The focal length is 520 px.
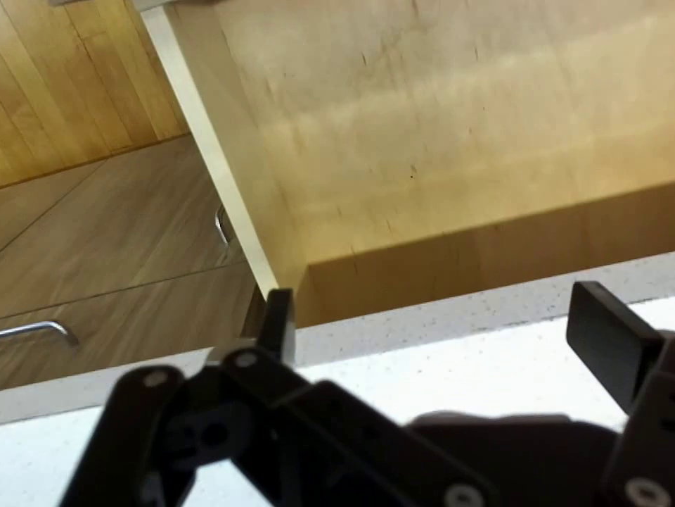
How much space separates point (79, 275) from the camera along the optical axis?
563 millimetres

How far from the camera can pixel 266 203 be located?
354 millimetres

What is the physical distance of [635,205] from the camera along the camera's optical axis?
1.264 ft

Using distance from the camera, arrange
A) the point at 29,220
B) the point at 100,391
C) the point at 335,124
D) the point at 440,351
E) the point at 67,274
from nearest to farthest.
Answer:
the point at 440,351 → the point at 100,391 → the point at 335,124 → the point at 67,274 → the point at 29,220

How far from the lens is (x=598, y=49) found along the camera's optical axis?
33.7 cm

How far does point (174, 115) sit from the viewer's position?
1.071 meters

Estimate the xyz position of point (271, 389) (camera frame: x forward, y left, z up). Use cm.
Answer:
(10.3, 1.3, -2.7)

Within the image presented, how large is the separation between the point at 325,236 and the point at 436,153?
0.109m

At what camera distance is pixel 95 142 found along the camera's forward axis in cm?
111.1

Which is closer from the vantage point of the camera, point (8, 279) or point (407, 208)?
point (407, 208)

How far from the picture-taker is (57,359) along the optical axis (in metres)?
0.419

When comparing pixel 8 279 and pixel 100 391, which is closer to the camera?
pixel 100 391

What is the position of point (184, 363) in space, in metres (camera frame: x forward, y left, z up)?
(0.317, 0.094, -0.068)

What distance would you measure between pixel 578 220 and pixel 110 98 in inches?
38.61

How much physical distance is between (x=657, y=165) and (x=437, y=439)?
366 millimetres

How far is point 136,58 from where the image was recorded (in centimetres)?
102.3

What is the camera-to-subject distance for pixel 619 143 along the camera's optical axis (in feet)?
1.197

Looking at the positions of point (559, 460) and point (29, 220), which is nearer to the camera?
point (559, 460)

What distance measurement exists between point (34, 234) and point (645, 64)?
749mm

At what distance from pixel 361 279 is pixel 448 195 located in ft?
0.325

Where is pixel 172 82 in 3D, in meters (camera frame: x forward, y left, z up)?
(0.278, 0.089, 0.093)

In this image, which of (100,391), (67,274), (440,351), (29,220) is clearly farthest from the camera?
(29,220)

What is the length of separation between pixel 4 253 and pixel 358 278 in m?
0.541
